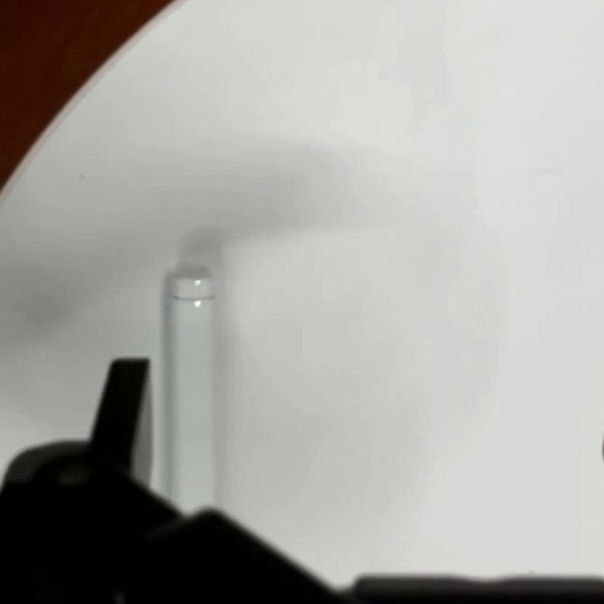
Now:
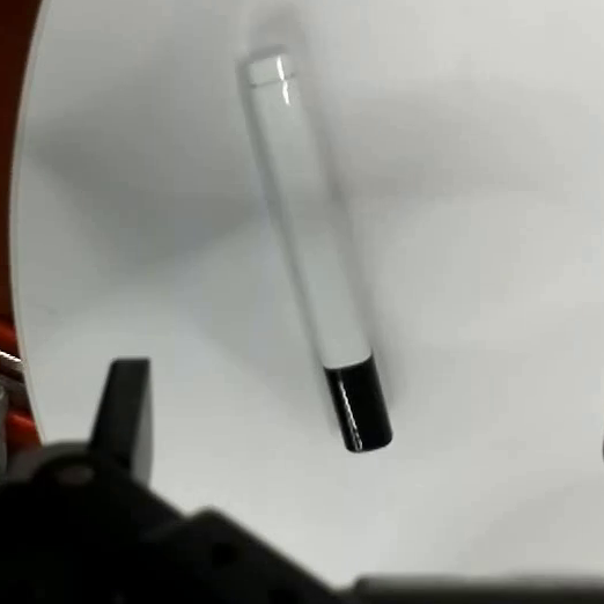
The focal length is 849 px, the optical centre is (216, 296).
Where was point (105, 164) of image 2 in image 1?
[25, 328]
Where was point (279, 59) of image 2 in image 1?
[200, 281]
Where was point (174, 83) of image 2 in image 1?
[105, 275]
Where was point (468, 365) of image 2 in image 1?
hidden
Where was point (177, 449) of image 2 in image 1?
out of view
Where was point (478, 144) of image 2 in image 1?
[340, 385]
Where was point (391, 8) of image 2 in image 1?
[297, 262]
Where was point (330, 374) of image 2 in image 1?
hidden
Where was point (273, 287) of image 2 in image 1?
hidden
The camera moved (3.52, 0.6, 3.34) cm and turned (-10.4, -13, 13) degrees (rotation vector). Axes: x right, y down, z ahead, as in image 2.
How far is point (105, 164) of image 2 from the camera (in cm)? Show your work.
Same point in image 1: (25, 328)
Lens distortion: small
Without the rotation = (25, 328) rotated by (10.4, 13, -13) degrees = (214, 195)
Parallax in x = 214 - 105 = 109 px
Pixels from centre = 214 - 216 = -2 px
Depth = (focal length * move right - pixels from centre * move ahead) / parallax = (849 * 3.52 - (-2) * 3.34) / 109 = (2988.48 - (-6.68)) / 109 = 2995.16 / 109 = 27.5 cm
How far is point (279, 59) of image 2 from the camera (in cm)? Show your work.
Same point in image 1: (200, 281)
Lens distortion: small
Without the rotation = (200, 281) rotated by (10.4, 13, -13) degrees = (375, 105)
Parallax in x = 375 - 279 = 96 px
Pixels from centre = 375 - 216 = 159 px
Depth = (focal length * move right - pixels from centre * move ahead) / parallax = (849 * 3.52 - 159 * 3.34) / 96 = (2988.48 - 531.06) / 96 = 2457.42 / 96 = 25.6 cm
